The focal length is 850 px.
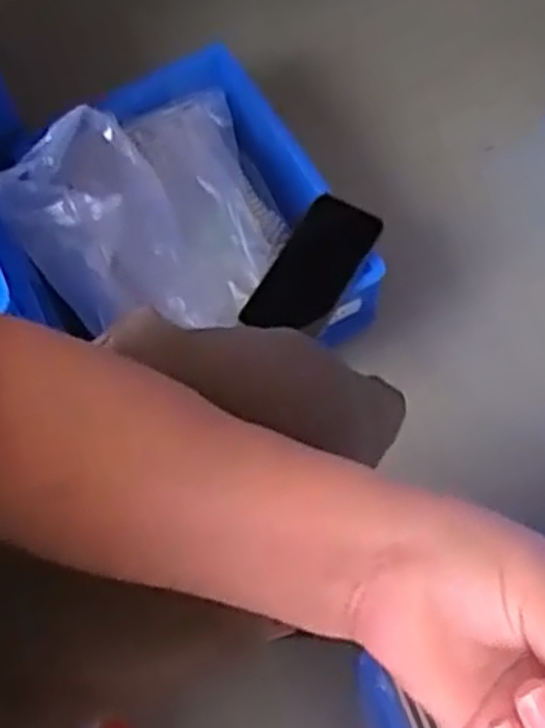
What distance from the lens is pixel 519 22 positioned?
1419 mm

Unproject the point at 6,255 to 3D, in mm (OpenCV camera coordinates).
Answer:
(-227, -95, 737)

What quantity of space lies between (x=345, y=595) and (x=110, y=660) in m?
0.155

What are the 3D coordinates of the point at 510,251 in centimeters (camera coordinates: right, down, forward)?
(28.5, -13.6, 100.0)

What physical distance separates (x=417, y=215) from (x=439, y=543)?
29.18 inches

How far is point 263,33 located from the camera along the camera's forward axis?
1404mm

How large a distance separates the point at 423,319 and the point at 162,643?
2.155 ft

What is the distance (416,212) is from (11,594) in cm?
72.0

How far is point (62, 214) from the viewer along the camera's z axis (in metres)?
0.697

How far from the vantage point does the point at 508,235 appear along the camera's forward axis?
999mm

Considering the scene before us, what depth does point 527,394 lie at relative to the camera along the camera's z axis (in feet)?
3.317

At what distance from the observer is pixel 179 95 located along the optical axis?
915 millimetres

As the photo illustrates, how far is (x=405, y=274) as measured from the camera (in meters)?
1.007

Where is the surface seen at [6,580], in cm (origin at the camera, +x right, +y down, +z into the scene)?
(-11.9, 9.6, 40.5)

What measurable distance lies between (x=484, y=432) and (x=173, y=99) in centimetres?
52.4

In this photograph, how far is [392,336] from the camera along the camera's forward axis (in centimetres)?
101.2

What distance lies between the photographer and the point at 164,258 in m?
0.769
